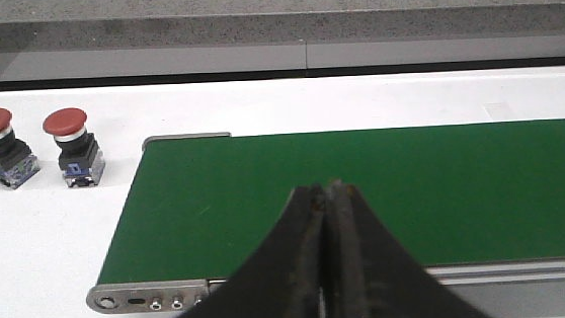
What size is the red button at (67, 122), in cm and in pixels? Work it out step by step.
Actual size ≈ 3.7 cm
Edges: (44, 122), (84, 122)
Size in the image = 84 − 44 = 40 px
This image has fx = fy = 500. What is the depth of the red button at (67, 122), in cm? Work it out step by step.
Depth = focal length × actual size / size in the image = 500 × 3.7 / 40 = 46.2 cm
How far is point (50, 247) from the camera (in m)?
0.447
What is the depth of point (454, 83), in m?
0.640
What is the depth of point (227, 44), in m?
0.625
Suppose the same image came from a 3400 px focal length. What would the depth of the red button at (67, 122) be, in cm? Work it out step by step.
Depth = focal length × actual size / size in the image = 3400 × 3.7 / 40 = 314.5 cm
